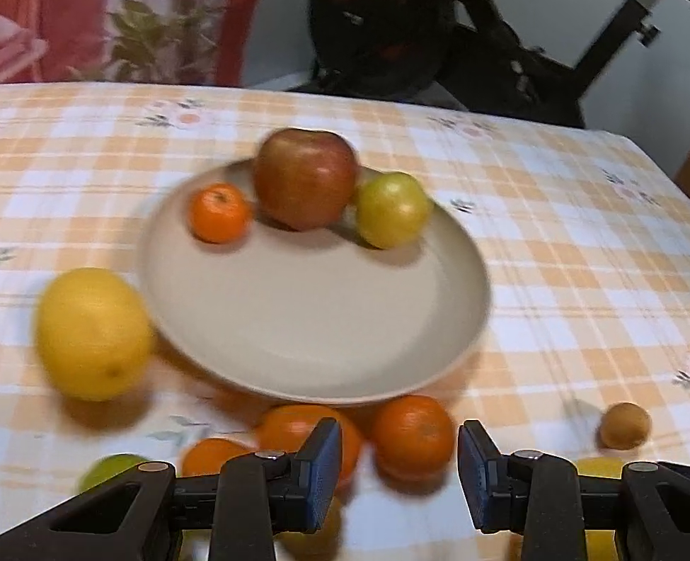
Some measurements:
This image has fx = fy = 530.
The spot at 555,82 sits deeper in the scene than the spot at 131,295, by 880 mm.
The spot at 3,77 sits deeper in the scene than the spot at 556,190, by 120 mm.
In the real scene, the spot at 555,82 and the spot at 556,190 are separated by 813 mm, point to point.
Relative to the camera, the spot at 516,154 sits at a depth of 482 mm.
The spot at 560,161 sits 492 mm from the camera.
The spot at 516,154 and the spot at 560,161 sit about 52 mm from each other.
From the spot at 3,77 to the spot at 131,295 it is 578 mm.
